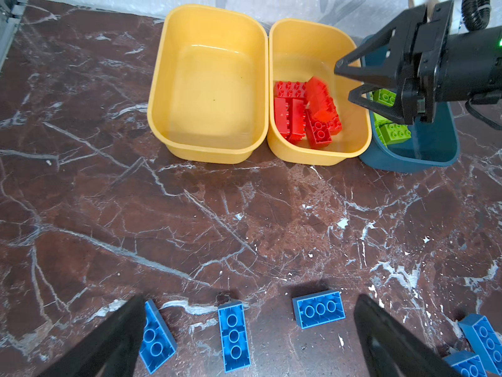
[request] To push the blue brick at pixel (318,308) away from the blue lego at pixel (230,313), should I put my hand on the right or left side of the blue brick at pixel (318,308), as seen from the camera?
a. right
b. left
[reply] b
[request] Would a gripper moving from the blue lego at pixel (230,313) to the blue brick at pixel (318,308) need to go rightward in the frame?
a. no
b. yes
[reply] b
